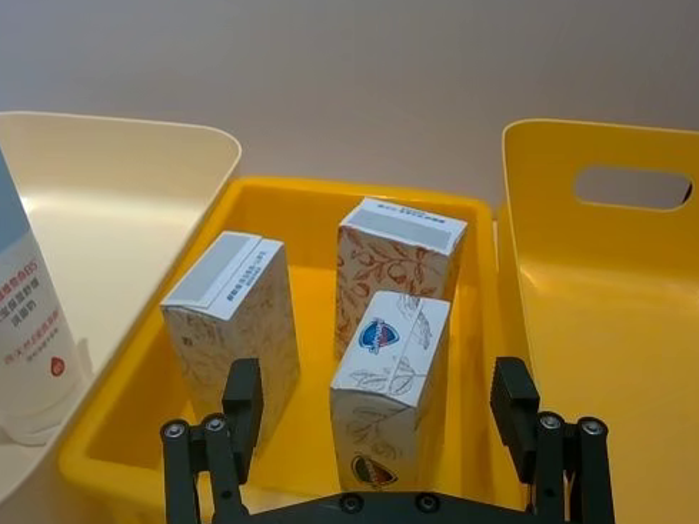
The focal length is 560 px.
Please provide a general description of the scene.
The view shows several plastic containers in yellow and cream placed side by side against a plain, pale wall. Upright cartons with botanical patterns stand in the middle container, and a white bottle with printed text is partly visible on the left. The dark jaws of a gripper extend into the view from the bottom.
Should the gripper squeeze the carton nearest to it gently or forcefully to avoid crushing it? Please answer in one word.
Gently
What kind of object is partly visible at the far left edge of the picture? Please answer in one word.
Bottle
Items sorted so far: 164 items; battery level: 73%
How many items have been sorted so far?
A total of 164 items have been sorted so far.
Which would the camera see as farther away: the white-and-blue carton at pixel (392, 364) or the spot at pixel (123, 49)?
The spot at pixel (123, 49).
